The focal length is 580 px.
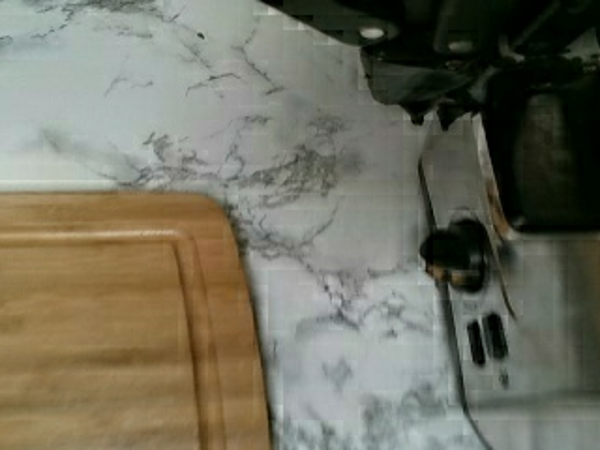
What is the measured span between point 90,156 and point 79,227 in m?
0.044

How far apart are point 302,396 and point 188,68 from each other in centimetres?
16.8

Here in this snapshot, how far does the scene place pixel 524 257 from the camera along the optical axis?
178 mm

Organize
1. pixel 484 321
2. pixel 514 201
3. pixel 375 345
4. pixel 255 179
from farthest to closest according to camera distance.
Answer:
pixel 255 179, pixel 375 345, pixel 484 321, pixel 514 201

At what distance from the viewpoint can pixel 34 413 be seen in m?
0.216

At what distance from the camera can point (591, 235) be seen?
14.6 centimetres

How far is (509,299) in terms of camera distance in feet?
0.616

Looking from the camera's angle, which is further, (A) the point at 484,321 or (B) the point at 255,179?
(B) the point at 255,179

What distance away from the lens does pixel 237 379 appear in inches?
8.99

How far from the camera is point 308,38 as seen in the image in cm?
30.8

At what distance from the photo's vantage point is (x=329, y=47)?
1.007 feet

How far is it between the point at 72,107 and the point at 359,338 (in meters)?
0.171

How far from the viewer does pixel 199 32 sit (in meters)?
0.301

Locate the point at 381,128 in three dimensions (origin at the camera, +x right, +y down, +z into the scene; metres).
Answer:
(0.042, -0.049, 0.294)

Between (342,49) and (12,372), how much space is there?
214 millimetres

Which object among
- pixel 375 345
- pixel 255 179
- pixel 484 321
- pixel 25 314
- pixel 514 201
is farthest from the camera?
pixel 255 179

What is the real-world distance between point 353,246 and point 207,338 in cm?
8.0

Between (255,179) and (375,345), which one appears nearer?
(375,345)

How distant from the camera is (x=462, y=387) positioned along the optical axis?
0.232m

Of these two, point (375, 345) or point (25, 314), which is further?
point (375, 345)

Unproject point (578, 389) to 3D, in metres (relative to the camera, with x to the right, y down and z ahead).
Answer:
(0.076, 0.045, 0.155)

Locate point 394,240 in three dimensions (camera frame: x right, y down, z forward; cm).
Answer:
(4.5, 0.8, 27.4)

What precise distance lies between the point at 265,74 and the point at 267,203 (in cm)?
7.1
